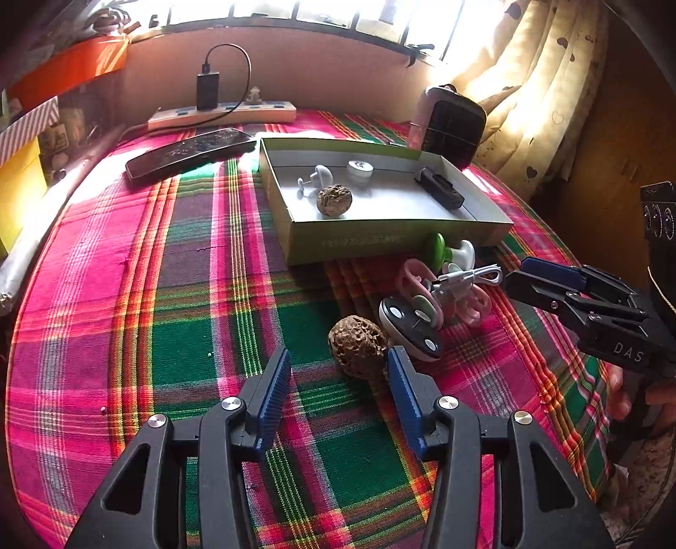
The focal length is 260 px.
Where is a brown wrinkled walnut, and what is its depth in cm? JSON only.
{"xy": [358, 346], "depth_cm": 11.6}
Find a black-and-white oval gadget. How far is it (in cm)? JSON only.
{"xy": [410, 330], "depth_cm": 13.1}
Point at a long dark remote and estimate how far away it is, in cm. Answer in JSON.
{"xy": [190, 152], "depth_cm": 23.0}
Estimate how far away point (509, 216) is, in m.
0.33
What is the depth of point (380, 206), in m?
0.24
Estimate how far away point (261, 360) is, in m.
0.13
